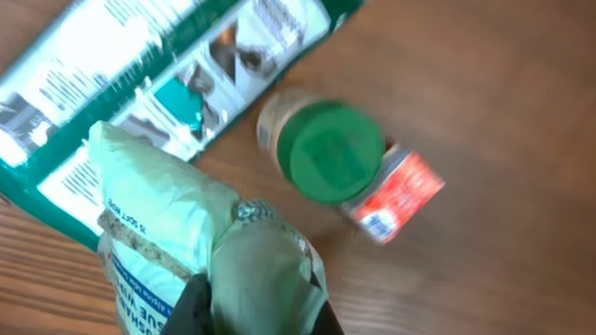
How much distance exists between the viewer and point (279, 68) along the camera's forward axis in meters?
0.330

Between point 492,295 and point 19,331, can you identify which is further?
point 492,295

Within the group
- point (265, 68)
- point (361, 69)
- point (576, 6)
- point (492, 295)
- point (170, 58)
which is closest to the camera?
point (170, 58)

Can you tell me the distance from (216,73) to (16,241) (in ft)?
0.649

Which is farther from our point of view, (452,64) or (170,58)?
(452,64)

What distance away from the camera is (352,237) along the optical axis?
0.412 m

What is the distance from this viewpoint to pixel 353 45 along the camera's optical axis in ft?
1.166

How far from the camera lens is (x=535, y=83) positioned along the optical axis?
423 mm

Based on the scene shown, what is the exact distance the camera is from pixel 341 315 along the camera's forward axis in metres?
0.436

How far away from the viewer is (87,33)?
0.901 feet

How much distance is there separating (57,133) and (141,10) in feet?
0.337

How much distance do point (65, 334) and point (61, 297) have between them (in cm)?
3.4

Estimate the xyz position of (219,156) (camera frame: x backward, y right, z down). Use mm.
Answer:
(-347, -63, -9)

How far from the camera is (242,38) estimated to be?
0.308 m

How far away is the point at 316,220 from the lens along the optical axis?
1.294 ft

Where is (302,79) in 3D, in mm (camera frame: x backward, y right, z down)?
(-350, 3, -71)

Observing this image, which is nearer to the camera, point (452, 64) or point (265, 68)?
point (265, 68)

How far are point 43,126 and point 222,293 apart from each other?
0.866 feet

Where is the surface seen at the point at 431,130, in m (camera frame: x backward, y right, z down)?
(-0.404, 0.118, -0.034)

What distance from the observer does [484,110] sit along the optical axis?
16.30 inches

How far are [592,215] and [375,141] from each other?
34.4cm

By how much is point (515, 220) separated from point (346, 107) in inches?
11.18

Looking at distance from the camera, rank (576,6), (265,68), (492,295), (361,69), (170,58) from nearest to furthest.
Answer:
1. (170,58)
2. (265,68)
3. (361,69)
4. (576,6)
5. (492,295)
